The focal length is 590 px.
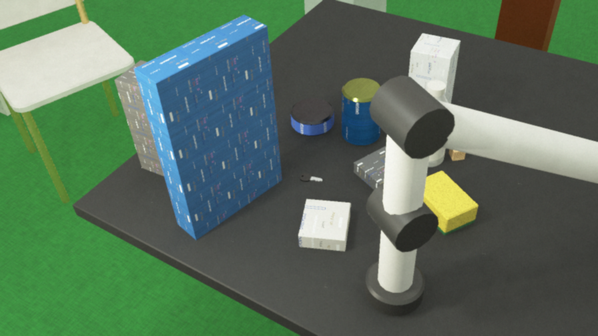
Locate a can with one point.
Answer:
[358,112]

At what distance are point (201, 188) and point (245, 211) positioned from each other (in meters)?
0.119

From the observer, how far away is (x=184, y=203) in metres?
0.915

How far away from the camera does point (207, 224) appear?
3.179ft

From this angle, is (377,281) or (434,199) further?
(434,199)

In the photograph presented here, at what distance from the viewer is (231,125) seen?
897 mm

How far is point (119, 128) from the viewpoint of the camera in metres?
2.569

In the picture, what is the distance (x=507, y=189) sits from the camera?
1018mm

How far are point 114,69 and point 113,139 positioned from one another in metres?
0.518

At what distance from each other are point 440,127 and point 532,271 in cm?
38.6

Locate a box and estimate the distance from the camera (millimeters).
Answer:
(324, 225), 942 millimeters

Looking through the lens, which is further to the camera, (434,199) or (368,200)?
(434,199)

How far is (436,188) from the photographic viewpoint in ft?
3.187

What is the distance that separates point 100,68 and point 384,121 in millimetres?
1666

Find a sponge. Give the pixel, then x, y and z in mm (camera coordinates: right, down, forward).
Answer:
[448, 203], at (240, 57, 945)

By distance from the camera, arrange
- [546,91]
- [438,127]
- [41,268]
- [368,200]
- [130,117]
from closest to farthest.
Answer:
[438,127]
[368,200]
[130,117]
[546,91]
[41,268]

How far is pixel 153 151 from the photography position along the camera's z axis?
3.444 feet

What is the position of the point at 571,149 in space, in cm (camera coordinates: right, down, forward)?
(32.0, -2.2, 69.1)

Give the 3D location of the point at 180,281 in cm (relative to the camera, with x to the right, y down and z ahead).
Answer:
(-39.1, 37.6, 194.5)

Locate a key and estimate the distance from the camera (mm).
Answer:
[309,178], 1058 mm

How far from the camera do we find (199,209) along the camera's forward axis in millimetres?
937
